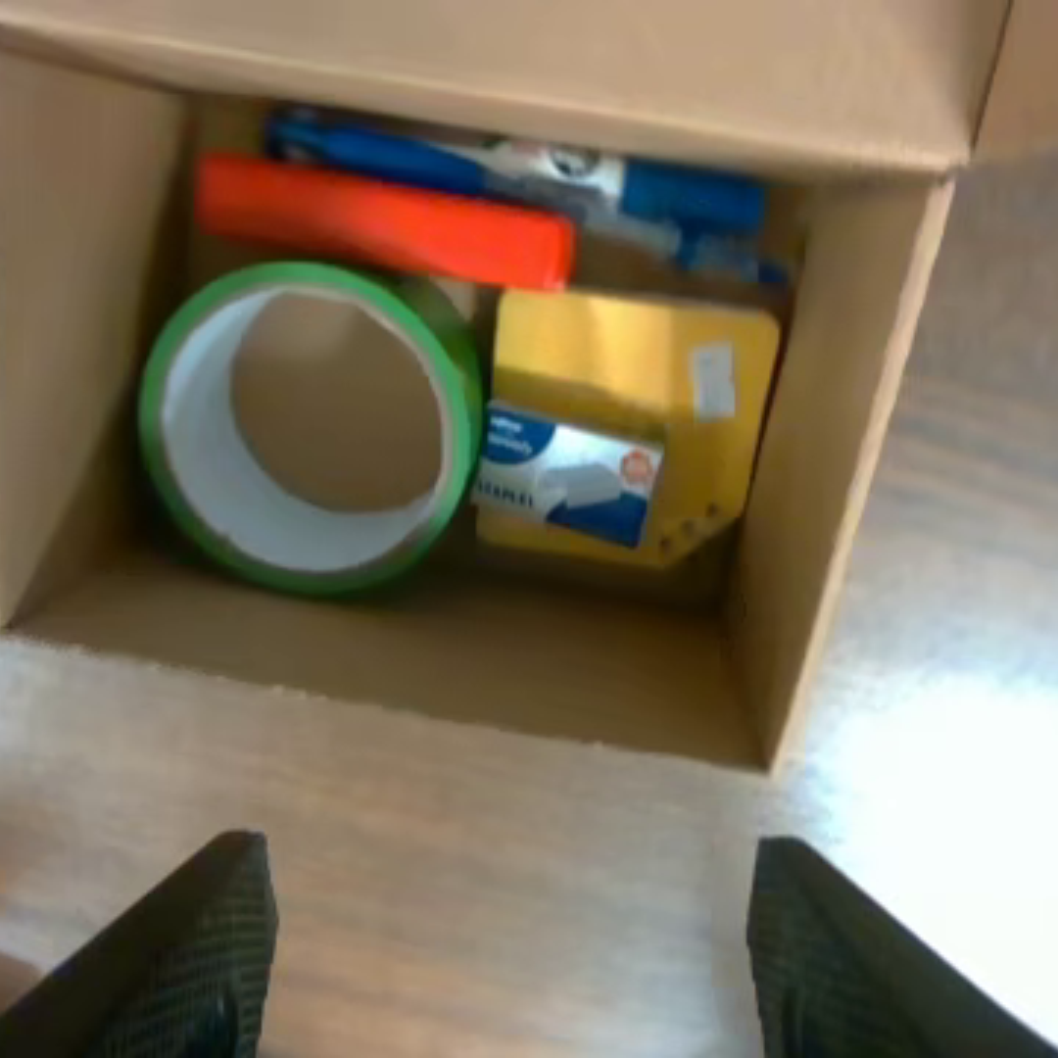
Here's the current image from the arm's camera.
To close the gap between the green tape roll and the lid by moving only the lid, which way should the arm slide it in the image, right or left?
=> Left
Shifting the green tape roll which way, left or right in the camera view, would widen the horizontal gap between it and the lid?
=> Left
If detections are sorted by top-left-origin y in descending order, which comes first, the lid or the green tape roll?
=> The green tape roll
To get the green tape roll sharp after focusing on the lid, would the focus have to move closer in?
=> No
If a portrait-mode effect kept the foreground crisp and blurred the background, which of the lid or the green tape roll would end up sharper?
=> The lid
